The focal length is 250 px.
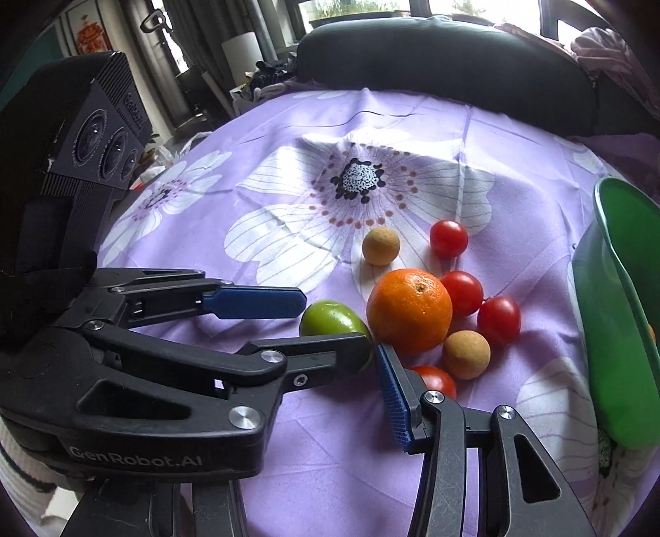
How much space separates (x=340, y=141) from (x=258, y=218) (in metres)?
0.119

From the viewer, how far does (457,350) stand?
0.114 m

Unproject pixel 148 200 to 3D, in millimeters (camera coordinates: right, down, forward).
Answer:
(-298, -138, 329)

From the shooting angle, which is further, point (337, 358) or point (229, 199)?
point (229, 199)

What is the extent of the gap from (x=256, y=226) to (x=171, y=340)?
11.0 centimetres

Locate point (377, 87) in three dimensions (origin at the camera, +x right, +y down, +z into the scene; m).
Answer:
(0.113, -0.453, 0.453)

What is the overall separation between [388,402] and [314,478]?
5.1 centimetres

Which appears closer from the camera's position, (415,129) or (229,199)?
(229,199)

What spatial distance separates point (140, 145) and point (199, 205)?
6.72 inches

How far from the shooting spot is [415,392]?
0.081 m

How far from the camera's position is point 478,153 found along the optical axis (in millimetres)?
211

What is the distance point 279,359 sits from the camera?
0.071 meters

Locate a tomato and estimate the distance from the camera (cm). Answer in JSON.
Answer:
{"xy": [437, 380], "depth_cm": 10.4}

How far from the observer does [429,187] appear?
0.630 ft

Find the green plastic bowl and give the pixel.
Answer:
(611, 331)

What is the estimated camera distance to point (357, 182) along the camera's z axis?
209 mm

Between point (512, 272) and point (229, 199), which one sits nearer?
point (512, 272)

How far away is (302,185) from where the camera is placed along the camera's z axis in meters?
0.233

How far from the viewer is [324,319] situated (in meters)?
0.128
